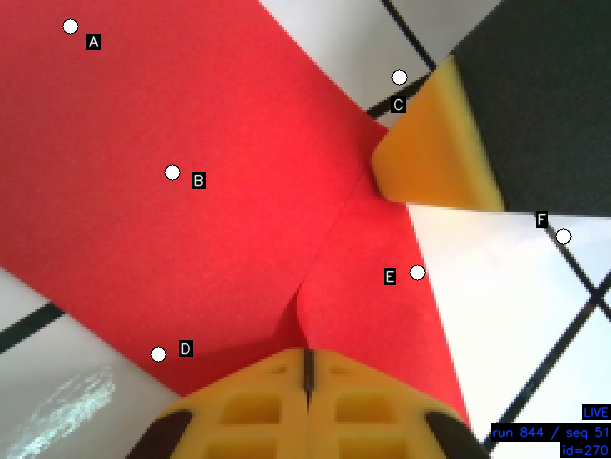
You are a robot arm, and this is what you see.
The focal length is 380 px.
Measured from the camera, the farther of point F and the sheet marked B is point F.
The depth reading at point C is 131 millimetres.
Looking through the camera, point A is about 98 millimetres away.
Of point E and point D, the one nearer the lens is point D.
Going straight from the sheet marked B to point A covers 47 millimetres.
